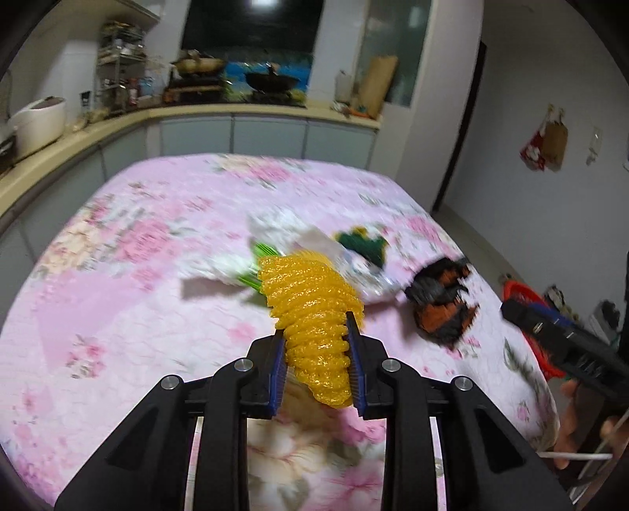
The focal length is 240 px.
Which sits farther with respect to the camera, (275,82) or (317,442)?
(275,82)

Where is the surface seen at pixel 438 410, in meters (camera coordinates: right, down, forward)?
(0.040, 0.049, 0.061)

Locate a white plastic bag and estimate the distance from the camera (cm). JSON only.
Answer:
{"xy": [322, 240], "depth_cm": 24.0}

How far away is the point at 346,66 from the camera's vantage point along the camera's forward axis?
1.290 meters

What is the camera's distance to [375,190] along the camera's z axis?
473 mm

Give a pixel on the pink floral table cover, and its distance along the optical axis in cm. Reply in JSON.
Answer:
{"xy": [138, 275], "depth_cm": 20.2}

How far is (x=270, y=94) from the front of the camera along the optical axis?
1.117 m

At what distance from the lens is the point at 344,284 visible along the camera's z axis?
0.381 feet

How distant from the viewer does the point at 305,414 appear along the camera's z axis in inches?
5.45

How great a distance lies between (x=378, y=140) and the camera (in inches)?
45.48

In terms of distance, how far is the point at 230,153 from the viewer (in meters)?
1.046

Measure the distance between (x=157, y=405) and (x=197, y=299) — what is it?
16.0 cm

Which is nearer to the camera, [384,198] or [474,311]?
[474,311]

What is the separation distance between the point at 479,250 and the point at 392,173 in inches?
55.89

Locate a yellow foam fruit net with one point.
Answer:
[311,311]

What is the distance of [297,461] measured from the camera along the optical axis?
0.364 ft

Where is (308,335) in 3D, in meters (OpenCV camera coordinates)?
(-0.002, 0.028, 0.089)

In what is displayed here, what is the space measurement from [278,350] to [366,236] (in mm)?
217

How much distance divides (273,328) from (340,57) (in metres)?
1.817

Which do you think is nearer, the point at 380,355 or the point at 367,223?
the point at 380,355
